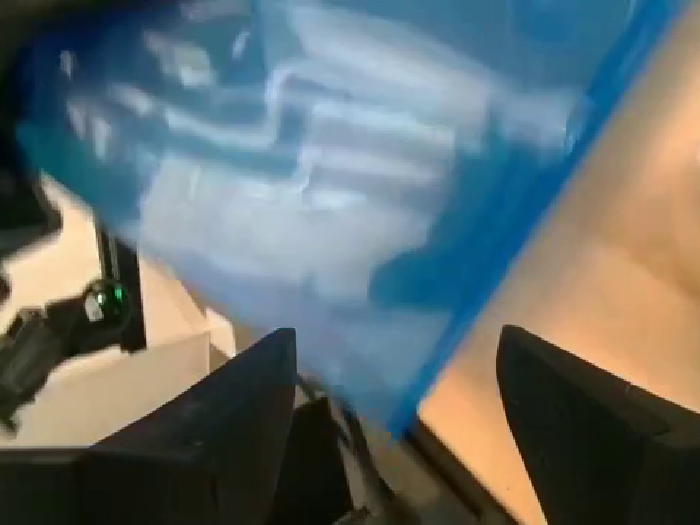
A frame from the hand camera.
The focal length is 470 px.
How much deeper does the surface at [441, 479] sit in the image than the surface at [512, 317]? Round it.
=> 4 centimeters
Can you estimate how far the surface at [441, 479] is from the surface at [409, 438]? Round it.
=> 2 centimeters
depth from camera for the surface at [659, 251]
Round it.
=> 10 centimeters
Compute the depth of the surface at [409, 438] in camera coordinates. Round it.
=> 19 centimeters
The surface at [563, 247] is less than 8.7 centimeters from camera, true?
=> no
